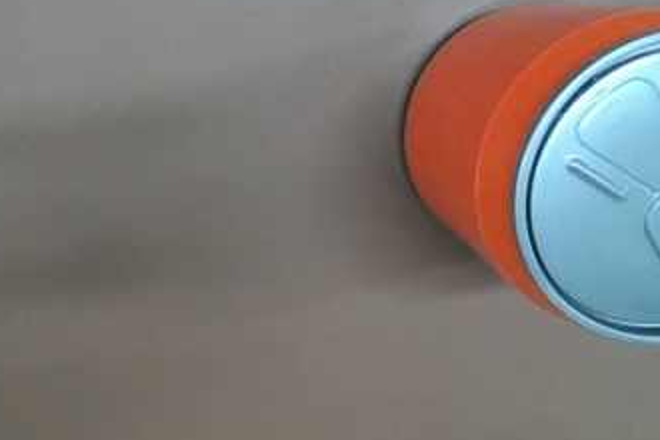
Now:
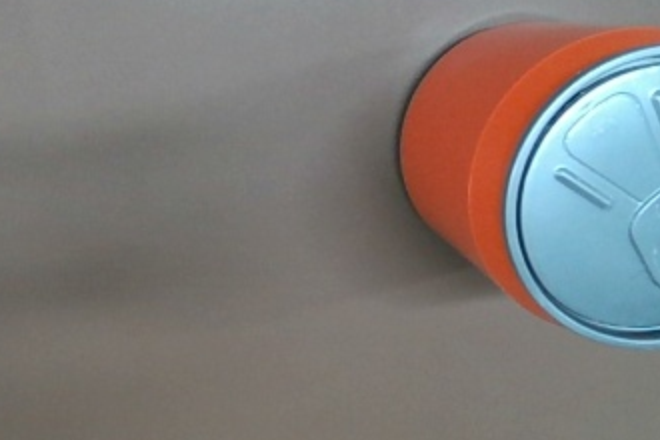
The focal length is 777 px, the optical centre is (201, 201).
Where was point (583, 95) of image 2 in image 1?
[596, 81]
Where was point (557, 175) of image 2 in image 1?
[568, 165]
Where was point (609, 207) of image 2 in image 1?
[623, 198]
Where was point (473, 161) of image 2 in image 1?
[480, 150]
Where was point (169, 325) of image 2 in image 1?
[168, 319]
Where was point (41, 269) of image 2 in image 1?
[36, 263]
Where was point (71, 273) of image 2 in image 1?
[67, 267]
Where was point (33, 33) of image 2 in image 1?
[24, 20]
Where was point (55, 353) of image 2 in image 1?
[52, 348]
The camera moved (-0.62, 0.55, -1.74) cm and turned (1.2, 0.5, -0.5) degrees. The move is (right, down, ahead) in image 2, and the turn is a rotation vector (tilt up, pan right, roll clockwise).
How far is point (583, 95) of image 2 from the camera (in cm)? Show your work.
In image 1: (596, 81)
Lens distortion: small
Without the rotation = (596, 81) rotated by (-1.2, -0.5, 0.5) degrees = (587, 101)
Shift in y = 101 - 95 = 6 px, too small to triangulate
Depth ≈ 39.2 cm
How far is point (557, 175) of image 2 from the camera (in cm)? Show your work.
In image 1: (568, 165)
Lens distortion: small
Without the rotation = (568, 165) rotated by (-1.2, -0.5, 0.5) degrees = (560, 185)
Shift in y = 185 - 175 = 10 px
Pixels from centre = 185 - 201 = -16 px
Depth = (focal length · move down - pixels from centre · move ahead) / shift = (777 · 0.55 - (-16) · (-1.74)) / 10 = (427.35 - 27.84) / 10 = 399.51 / 10 = 40.0 cm
